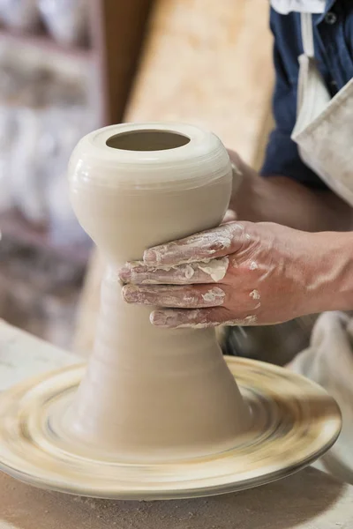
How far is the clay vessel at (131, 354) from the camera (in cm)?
128.0
